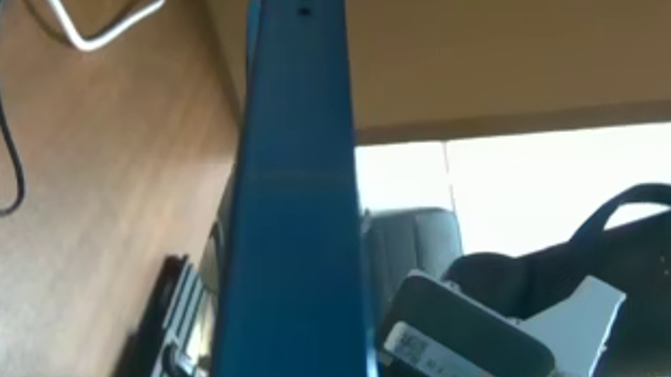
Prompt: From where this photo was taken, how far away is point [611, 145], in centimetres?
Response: 303.4 centimetres

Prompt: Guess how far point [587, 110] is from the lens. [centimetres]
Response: 94.9 centimetres

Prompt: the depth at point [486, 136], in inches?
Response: 39.1 inches

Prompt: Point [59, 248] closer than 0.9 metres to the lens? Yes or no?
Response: Yes

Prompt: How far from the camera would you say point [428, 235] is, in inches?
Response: 119.9 inches

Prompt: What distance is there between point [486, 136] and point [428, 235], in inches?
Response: 81.8 inches

